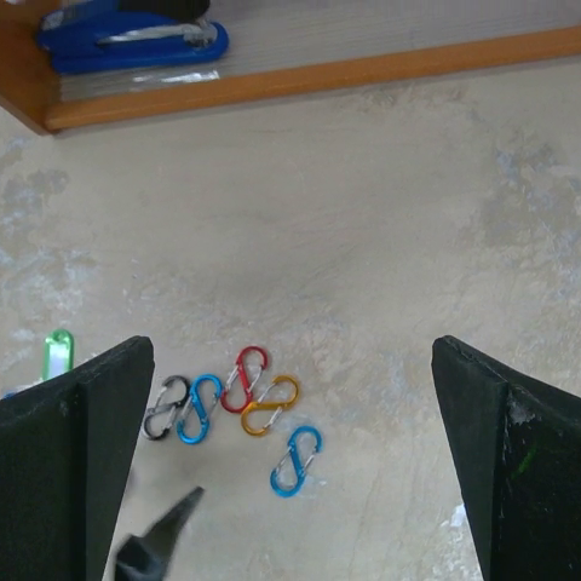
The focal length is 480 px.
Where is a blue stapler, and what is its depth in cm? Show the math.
Location: (95, 35)
Endpoints: (36, 40), (220, 26)
Apparent size = √((220 - 36)² + (40 - 26)²) = 185 px
Real size ≈ 14.8 cm
Distance from the camera = focal length × real size / apparent size = 480 × 14.8 / 185 = 38.4 cm
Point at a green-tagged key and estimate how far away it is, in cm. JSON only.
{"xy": [59, 344], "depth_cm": 37.3}
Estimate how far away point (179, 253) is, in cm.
37.6
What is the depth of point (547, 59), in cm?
36.8
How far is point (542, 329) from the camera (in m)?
0.334
